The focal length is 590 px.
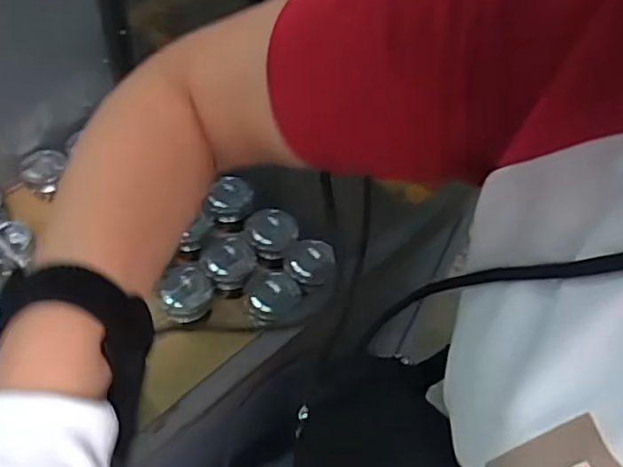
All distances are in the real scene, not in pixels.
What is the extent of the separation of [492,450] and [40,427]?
16.9 centimetres

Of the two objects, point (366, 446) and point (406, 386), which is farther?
point (406, 386)

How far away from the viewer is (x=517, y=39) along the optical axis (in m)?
0.194

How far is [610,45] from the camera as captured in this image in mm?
183

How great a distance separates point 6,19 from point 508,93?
0.854 m

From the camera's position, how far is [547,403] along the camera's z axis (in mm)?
213

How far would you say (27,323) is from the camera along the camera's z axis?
20.0 centimetres

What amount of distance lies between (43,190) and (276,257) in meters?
0.418

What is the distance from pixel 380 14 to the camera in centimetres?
23.7

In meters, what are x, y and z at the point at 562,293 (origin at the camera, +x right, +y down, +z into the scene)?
(0.083, 0.022, 0.220)

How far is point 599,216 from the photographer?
0.208 meters

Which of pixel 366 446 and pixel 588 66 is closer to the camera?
pixel 588 66

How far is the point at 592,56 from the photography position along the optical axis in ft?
0.610

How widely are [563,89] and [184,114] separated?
0.172 metres

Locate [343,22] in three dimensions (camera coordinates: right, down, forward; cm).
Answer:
(1.0, -7.8, 23.9)

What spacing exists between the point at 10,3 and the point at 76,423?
83.6cm

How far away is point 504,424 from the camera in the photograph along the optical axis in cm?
23.0

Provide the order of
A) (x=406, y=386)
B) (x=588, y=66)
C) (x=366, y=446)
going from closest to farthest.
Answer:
(x=588, y=66) → (x=366, y=446) → (x=406, y=386)

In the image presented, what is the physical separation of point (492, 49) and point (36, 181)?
0.910 meters

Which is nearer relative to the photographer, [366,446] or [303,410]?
[366,446]

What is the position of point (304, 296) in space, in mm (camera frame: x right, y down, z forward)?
(-13, 92, 848)

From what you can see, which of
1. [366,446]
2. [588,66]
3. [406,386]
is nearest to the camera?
[588,66]

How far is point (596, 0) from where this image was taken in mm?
180
